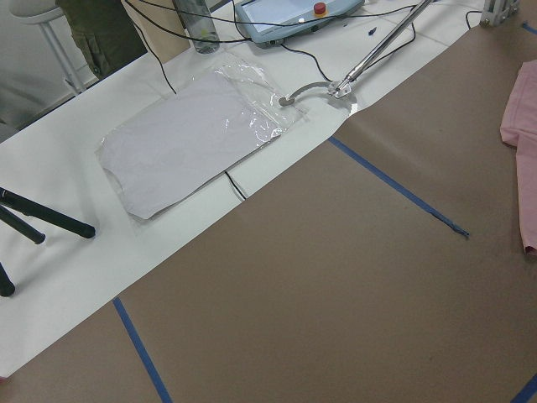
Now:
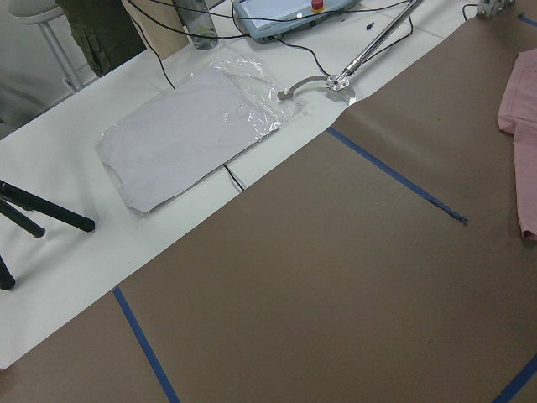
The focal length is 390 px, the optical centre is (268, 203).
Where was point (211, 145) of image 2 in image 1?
[211, 152]
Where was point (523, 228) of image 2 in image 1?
[525, 244]
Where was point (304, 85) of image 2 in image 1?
[305, 91]
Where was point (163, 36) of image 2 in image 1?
[164, 40]
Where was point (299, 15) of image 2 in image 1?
[301, 20]
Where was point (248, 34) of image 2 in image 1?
[250, 39]
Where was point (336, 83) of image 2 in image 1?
[337, 90]
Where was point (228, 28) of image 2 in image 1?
[230, 31]
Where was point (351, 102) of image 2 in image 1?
[353, 110]
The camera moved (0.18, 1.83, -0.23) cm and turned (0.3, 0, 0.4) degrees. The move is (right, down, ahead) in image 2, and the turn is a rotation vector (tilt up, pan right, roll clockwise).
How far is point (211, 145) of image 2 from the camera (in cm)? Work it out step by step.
Same point in image 1: (211, 152)
Lens distortion: small
Corrected for the turn = (211, 152) rotated by (-0.3, 0, -0.4) degrees = (211, 154)
Parallax in y = 154 − 145 = 9 px, too small to triangulate
Depth ≈ 81.0 cm
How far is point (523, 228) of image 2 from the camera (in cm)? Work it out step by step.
Same point in image 1: (525, 244)
Lens distortion: small
Corrected for the turn = (525, 244) rotated by (-0.3, 0, -0.4) degrees = (525, 244)
Parallax in y = 244 − 228 = 16 px
Pixels from centre = 244 − 203 = 41 px
Depth = (focal length × move down − pixels from centre × move ahead) / parallax = (390 × 1.83 − 41 × (-0.23)) / 16 = (713.7 − (-9.43)) / 16 = 723.13 / 16 = 45.2 cm
